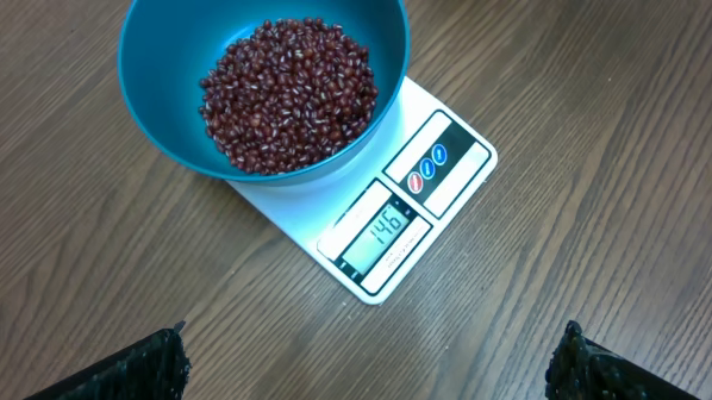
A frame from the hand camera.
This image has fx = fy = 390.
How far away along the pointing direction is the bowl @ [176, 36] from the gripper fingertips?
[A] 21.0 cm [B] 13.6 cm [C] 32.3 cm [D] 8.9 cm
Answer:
[A] 21.0 cm
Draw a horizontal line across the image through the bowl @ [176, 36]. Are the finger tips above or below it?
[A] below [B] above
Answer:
[A] below
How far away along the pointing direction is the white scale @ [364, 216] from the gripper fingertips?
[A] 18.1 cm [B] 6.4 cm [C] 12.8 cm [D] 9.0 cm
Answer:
[A] 18.1 cm
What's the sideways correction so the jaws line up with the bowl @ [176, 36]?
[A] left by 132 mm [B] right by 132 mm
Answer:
[A] left by 132 mm
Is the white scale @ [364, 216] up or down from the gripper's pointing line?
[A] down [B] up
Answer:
[A] down
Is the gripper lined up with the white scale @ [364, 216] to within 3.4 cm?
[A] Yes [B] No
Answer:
[B] No
